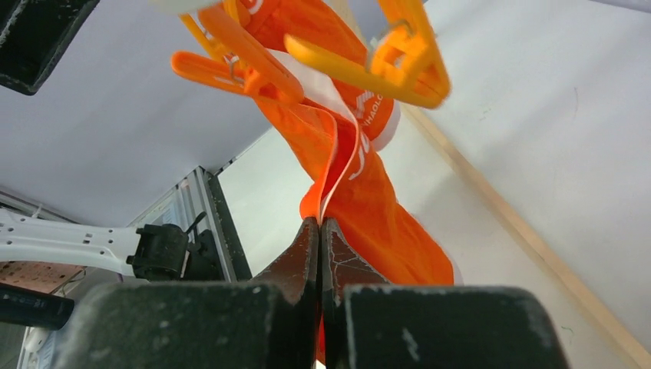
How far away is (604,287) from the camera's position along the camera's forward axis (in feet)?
1.09

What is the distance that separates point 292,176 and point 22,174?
54.7 centimetres

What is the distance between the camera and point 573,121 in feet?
1.41

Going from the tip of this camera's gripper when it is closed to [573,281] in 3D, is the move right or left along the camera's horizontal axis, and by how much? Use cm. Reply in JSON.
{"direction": "right", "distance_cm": 24.5}

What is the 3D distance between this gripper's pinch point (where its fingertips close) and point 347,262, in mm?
59

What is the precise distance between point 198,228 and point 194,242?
32 millimetres

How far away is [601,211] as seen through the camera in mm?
366

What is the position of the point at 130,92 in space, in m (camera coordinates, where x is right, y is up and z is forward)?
(-0.384, 0.185, 0.655)

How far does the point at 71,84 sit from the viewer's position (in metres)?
0.60

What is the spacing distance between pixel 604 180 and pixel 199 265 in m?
0.59

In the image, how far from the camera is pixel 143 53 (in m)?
0.62

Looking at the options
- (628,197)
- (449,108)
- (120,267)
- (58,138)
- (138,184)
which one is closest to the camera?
(628,197)

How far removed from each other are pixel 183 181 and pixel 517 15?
0.78m

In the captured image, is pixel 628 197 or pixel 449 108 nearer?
pixel 628 197

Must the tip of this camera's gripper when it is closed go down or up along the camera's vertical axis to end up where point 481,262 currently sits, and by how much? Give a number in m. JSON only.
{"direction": "down", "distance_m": 0.076}

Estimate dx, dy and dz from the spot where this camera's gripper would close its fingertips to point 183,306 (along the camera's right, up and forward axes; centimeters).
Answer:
(-1.2, 0.5, -11.7)

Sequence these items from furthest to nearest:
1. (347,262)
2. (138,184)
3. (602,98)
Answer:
(138,184) > (602,98) > (347,262)

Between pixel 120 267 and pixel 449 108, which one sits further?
pixel 449 108

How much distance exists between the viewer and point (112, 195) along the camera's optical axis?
772 mm

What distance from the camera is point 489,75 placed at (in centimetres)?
53.4

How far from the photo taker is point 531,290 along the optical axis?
361 mm

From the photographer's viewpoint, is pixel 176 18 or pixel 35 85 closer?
pixel 35 85

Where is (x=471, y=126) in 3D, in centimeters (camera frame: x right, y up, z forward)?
(22.4, 9.0, 50.1)

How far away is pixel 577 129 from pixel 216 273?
588 millimetres

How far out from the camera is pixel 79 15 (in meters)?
0.18

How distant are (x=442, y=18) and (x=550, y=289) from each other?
539mm

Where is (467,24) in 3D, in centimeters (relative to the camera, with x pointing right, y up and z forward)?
(26.9, 30.0, 61.5)
